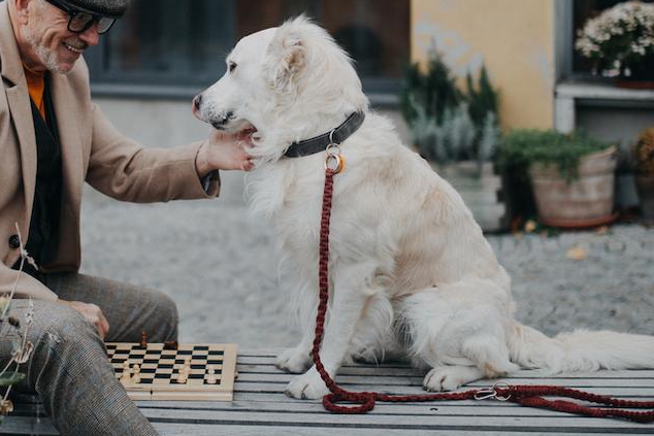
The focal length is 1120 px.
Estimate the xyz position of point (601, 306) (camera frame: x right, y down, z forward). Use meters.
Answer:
(1.42, 0.45, 5.96)

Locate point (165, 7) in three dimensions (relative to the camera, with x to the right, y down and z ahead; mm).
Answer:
(-1421, -1854, 9754)

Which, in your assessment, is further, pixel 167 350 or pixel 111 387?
pixel 167 350

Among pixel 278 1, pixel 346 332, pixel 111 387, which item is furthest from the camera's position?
pixel 278 1

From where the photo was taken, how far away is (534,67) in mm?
8076

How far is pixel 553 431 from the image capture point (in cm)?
310

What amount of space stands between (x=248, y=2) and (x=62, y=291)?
635 centimetres

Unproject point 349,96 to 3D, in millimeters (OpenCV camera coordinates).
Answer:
(68, -375, 3459)

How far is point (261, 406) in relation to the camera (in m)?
3.31

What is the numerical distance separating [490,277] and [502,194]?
169 inches

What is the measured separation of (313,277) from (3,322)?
3.37 feet

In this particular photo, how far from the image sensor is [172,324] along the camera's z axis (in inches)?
155

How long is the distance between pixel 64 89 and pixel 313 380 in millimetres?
1193

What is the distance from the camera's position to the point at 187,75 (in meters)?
9.34

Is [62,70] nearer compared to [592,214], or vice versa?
[62,70]

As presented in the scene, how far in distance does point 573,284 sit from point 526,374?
9.55ft

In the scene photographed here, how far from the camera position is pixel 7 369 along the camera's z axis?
2974mm

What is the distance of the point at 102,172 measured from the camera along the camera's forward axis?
3815mm

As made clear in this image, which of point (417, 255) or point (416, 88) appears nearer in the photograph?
point (417, 255)

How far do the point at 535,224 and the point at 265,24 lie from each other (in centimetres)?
317

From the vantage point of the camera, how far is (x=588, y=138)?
7.93m

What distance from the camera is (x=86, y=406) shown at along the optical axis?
289cm

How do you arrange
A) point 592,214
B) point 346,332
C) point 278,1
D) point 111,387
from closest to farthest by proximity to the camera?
point 111,387 → point 346,332 → point 592,214 → point 278,1
